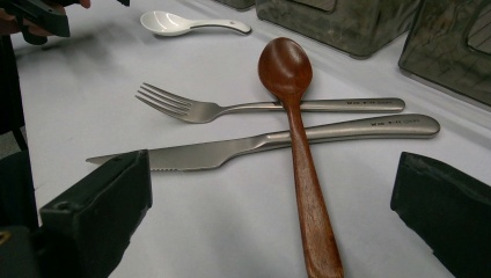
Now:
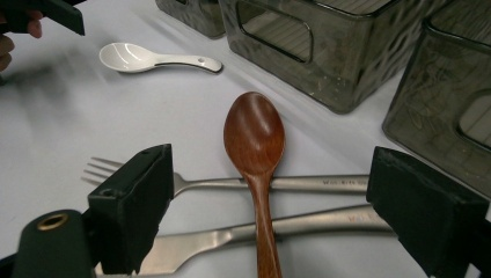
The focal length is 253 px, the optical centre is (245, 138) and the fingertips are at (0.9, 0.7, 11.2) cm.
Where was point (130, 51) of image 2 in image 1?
[168, 16]
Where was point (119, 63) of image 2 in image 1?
[158, 27]
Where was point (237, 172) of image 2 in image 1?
[270, 97]
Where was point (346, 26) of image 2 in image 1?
out of view
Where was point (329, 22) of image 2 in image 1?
out of view
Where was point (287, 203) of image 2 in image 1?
[315, 119]
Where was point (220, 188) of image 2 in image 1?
[254, 111]
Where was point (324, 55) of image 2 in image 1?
[347, 1]
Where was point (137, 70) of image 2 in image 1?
[173, 32]
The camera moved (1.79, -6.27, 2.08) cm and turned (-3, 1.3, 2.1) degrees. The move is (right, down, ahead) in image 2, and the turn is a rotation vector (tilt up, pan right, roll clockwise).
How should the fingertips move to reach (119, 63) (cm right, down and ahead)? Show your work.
Same point in image 1: (158, 27)
Lens distortion: small
With the camera's turn undone = (158, 27) rotated by (3, -1.3, -2.1) degrees = (145, 13)
Parallax in y = 13 − 63 = -50 px
Pixels from centre = 13 − 138 = -125 px
Depth = (focal length × move down − pixels from centre × move ahead) / parallax = (253 × (-6.27) − (-125) × 2.08) / (-50) = (-1586.31 − (-260)) / (-50) = -1326.31 / (-50) = 26.5 cm
Right of the camera ≈ -13.3 cm
Down from the camera ≈ -8.1 cm
Offset = (right, down, depth) − fingertips = (-13.3, -8.1, 26.5) − (0.9, 0.7, 11.2) = (-14.2, -8.8, 15.3) cm
Would closing now pinch that exact spot? no
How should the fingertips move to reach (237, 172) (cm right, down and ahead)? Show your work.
Same point in image 1: (270, 97)
Lens distortion: small
With the camera's turn undone = (270, 97) rotated by (3, -1.3, -2.1) degrees = (263, 83)
Parallax in y = 83 − 172 = -89 px
Pixels from centre = 83 − 138 = -55 px
Depth = (focal length × move down − pixels from centre × move ahead) / parallax = (253 × (-6.27) − (-55) × 2.08) / (-89) = (-1586.31 − (-114.4)) / (-89) = -1471.91 / (-89) = 16.5 cm
Right of the camera = (x − centre x) × depth / focal length = (237 − 245) × 16.5 / 253 = -0.5 cm
Down from the camera = (y − centre y) × depth / focal length = (172 − 138) × 16.5 / 253 = 2.2 cm
Offset = (right, down, depth) − fingertips = (-0.5, 2.2, 16.5) − (0.9, 0.7, 11.2) = (-1.4, 1.5, 5.3) cm
Would closing now pinch that exact spot? no
